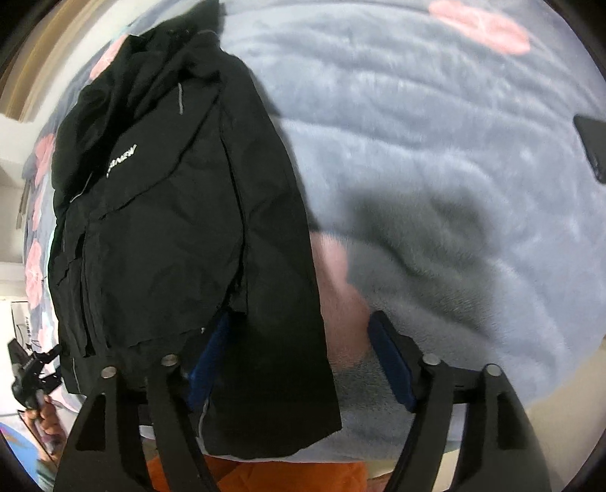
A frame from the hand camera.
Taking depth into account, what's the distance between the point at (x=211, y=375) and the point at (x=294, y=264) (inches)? 2.8 in
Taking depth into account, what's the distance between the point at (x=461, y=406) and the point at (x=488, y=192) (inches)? 5.8 in
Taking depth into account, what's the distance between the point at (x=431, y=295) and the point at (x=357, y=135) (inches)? 4.6 in
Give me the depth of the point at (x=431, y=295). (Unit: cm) 12.4 cm
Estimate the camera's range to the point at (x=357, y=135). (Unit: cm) 14.7 cm
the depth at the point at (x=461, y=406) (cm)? 10.3 cm
